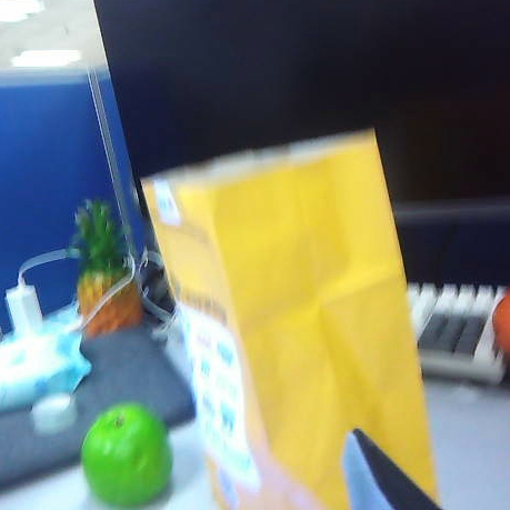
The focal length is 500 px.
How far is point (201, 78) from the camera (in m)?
0.66
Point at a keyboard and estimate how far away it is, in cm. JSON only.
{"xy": [451, 316], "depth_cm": 57.5}
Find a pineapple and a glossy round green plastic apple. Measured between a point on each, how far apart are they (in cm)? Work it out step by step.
Pineapple: pixel (98, 238), depth ~ 78.7 cm
Glossy round green plastic apple: pixel (128, 459), depth ~ 42.6 cm
Offset across the image ~ 21.2 cm
Depth offset = 78.7 - 42.6 = 36.1 cm
Total distance = sqrt(offset across the image**2 + depth offset**2) = sqrt(21.2**2 + 36.1**2) = 41.9 cm
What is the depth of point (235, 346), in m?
0.25
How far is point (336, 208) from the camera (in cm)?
25.1
